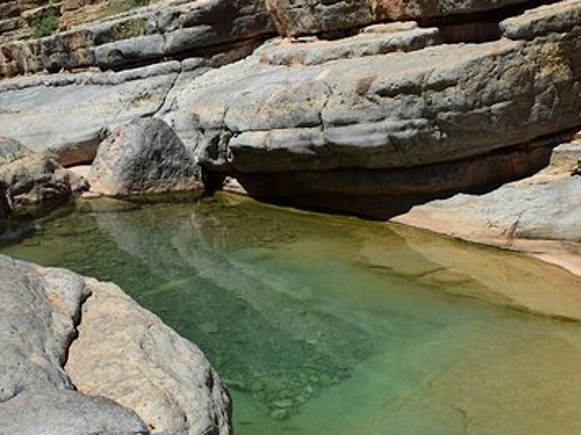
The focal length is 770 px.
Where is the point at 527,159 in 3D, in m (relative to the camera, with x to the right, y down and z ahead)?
(2.48, -0.62, 8.42)

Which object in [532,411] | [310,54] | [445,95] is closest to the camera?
[532,411]

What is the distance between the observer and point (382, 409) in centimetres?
496

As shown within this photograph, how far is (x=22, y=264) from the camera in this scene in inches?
193

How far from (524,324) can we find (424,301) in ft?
2.71

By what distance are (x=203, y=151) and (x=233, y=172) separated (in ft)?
1.65

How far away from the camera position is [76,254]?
322 inches

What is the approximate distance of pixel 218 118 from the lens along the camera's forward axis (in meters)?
9.96

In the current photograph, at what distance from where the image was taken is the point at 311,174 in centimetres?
923

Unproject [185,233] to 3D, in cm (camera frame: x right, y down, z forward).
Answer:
(-124, 18, 895)

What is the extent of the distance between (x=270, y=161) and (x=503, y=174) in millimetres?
2630

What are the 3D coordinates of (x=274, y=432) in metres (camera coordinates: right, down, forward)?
(-0.11, 1.32, 4.76)

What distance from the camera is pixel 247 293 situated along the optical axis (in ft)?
23.0

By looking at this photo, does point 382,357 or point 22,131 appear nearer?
point 382,357

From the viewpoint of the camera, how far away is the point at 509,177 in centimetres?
846

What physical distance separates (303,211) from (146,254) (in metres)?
2.11

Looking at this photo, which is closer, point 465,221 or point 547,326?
point 547,326

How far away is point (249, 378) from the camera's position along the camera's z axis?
5.45 meters

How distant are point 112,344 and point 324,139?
4.96m

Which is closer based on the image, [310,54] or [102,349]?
[102,349]

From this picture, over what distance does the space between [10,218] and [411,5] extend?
564 cm

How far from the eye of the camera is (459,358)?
551cm

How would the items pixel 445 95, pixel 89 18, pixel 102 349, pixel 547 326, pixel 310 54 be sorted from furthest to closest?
pixel 89 18 > pixel 310 54 > pixel 445 95 > pixel 547 326 > pixel 102 349
